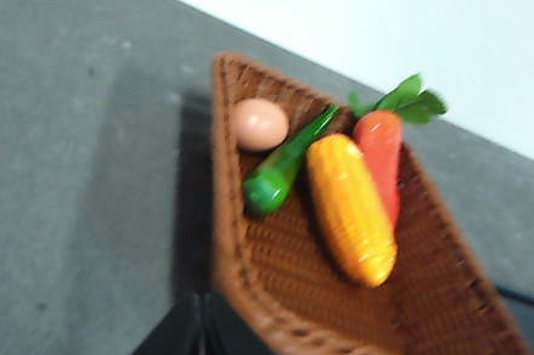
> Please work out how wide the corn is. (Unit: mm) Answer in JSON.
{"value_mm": 46}
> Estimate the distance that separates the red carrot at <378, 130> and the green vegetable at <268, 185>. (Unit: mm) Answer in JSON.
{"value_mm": 141}
